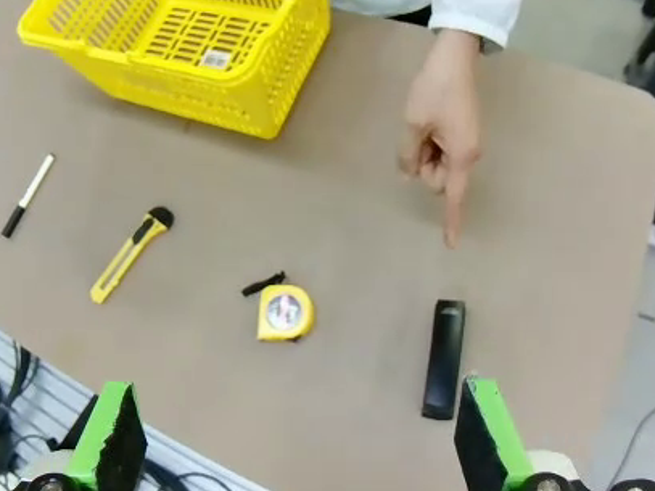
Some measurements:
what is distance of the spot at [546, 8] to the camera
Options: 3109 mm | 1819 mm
1819 mm
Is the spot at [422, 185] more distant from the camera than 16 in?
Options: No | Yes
Yes
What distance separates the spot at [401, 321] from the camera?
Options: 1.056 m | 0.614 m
0.614 m
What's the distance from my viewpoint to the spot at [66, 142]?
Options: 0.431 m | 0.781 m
0.781 m
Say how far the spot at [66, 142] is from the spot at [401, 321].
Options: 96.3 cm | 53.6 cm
53.6 cm
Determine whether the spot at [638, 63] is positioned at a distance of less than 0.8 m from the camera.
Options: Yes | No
No
